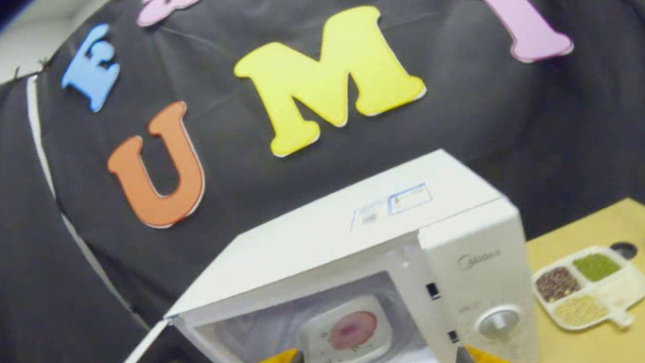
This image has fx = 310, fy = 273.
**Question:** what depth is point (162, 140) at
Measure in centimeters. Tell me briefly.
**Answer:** Point (162, 140) is at a depth of 69.2 centimeters.

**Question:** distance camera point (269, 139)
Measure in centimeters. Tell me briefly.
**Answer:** The distance from the camera to point (269, 139) is 65.6 centimeters.

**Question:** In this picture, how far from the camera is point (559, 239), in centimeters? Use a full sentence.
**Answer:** From where the picture was taken, point (559, 239) is about 45.1 centimeters away.

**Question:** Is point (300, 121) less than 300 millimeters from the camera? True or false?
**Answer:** false

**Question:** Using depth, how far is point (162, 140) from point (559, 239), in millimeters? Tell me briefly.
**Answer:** The straight-line distance between point (162, 140) and point (559, 239) is 939 millimeters.

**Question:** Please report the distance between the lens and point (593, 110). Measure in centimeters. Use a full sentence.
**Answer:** In this image, the depth of point (593, 110) is roughly 47.8 centimeters.

